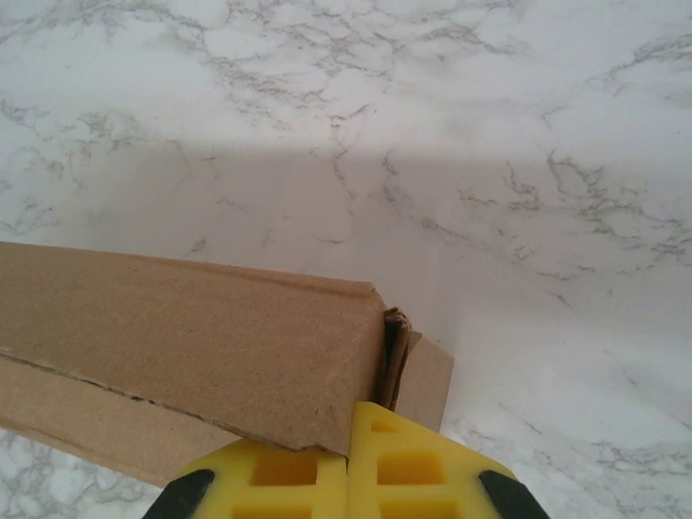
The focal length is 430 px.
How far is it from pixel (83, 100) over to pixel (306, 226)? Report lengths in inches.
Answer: 11.0 in
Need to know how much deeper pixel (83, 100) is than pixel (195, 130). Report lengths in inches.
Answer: 2.1 in
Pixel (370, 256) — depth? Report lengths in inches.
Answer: 10.8 in
